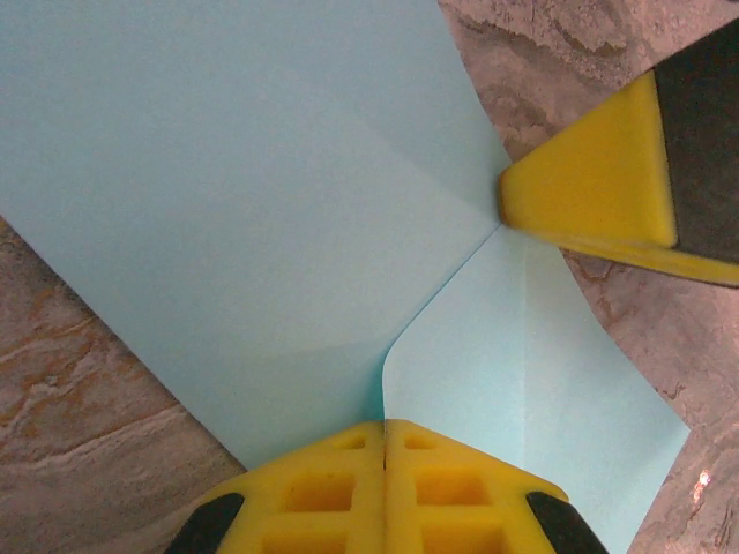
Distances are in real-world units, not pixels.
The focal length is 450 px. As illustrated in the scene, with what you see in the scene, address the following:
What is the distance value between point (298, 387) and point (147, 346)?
0.092 feet

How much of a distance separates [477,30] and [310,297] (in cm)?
8.5

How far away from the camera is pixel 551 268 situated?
0.130 m

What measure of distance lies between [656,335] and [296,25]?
0.502ft

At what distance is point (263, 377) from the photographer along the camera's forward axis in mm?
84

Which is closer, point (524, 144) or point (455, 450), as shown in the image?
point (455, 450)

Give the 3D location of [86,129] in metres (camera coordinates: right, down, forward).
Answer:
(-0.046, -0.023, 0.071)

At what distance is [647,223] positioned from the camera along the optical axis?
8.8 cm

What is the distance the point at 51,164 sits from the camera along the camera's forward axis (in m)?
0.068

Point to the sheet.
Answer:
[255, 208]

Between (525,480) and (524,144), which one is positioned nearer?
(525,480)

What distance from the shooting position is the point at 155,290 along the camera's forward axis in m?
0.075

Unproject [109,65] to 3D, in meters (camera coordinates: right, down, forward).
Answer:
(-0.043, -0.035, 0.073)

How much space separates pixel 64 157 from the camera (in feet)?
0.226

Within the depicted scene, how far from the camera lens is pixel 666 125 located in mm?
87

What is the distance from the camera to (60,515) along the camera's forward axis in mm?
66

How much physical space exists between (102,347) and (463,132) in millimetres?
92
